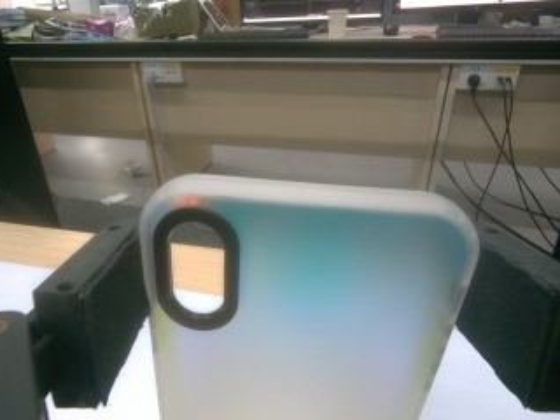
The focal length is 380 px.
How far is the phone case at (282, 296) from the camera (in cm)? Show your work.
Physical size ≈ 6.8 cm
Opposite edges: (147, 296), (464, 296)
Size in the image = 464 − 147 = 317 px
Distance = focal length × physical size / size in the image = 380 × 6.8 / 317 = 8.2 cm
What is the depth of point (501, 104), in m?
1.267
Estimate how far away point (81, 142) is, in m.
2.732
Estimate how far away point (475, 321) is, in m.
0.090
